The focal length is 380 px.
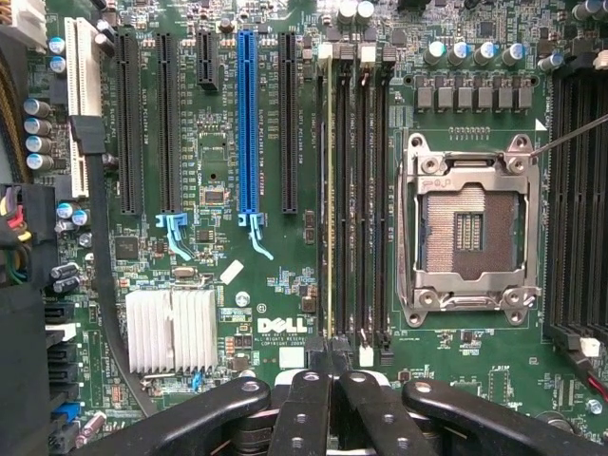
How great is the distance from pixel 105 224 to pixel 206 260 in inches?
2.15

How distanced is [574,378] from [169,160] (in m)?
0.255

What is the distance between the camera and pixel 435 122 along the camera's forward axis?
0.200 metres

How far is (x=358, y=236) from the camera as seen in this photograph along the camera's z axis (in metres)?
0.201

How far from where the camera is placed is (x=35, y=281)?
18.2 centimetres

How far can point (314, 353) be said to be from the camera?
0.456 ft

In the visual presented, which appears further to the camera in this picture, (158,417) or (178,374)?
(178,374)

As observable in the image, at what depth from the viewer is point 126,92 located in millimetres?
188

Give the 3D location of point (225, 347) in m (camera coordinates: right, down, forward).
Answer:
(-0.043, 0.063, 0.207)

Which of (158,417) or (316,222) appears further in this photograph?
(316,222)

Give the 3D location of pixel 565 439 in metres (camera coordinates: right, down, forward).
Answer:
(0.057, 0.044, 0.080)

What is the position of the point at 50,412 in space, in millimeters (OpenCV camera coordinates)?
(-135, 96, 198)

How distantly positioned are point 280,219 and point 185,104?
0.262 ft

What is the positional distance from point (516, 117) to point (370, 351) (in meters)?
0.148

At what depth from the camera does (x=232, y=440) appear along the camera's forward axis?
9.4cm

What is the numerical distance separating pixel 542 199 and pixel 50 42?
0.889ft

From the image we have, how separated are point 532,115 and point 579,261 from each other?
0.276 feet

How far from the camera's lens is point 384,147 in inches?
7.80

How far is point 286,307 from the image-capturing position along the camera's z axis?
20.6 cm

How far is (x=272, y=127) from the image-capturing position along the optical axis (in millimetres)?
200

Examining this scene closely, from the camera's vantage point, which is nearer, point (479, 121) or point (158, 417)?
point (158, 417)
